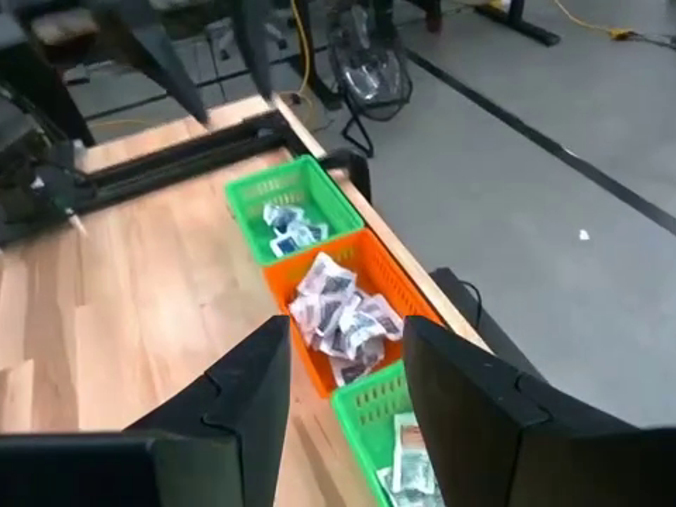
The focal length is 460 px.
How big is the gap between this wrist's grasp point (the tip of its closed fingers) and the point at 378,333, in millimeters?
284

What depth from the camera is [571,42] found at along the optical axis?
105.91 inches

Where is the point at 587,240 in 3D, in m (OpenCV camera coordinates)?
(0.866, -0.047, 1.634)

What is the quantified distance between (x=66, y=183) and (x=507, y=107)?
7.061ft

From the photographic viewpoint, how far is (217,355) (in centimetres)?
43.4

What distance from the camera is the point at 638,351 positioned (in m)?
1.32

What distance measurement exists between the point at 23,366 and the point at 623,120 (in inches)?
95.51

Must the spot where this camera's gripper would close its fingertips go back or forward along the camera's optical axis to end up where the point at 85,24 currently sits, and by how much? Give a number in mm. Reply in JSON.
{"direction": "forward", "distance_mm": 131}

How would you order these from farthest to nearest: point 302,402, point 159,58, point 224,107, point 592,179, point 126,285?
point 592,179 > point 224,107 > point 126,285 > point 302,402 > point 159,58

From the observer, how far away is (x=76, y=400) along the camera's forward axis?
1.349 feet

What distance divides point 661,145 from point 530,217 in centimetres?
74.1

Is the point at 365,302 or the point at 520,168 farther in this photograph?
the point at 520,168

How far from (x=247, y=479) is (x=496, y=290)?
1.54m

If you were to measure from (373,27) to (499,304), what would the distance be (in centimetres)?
138.1

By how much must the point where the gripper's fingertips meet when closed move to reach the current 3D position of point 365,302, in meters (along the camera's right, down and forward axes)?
(0.022, 0.028, 0.327)

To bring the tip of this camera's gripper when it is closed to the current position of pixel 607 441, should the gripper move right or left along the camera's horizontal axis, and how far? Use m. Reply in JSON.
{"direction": "right", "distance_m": 0.022}

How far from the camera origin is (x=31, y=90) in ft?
2.57

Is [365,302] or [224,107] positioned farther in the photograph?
[224,107]

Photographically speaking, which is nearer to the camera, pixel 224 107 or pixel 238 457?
pixel 238 457

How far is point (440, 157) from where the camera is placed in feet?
6.74

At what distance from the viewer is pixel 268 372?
7.5 centimetres

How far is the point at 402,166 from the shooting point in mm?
2033

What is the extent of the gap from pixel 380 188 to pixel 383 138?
0.38 m

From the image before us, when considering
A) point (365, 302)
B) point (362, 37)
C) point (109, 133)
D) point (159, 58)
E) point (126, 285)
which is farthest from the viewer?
point (109, 133)

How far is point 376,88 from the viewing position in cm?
203.8

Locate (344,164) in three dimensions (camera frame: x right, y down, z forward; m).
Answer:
(0.007, -0.116, 0.592)

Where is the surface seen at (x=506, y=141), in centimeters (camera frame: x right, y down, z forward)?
(74.9, -50.1, 208.5)
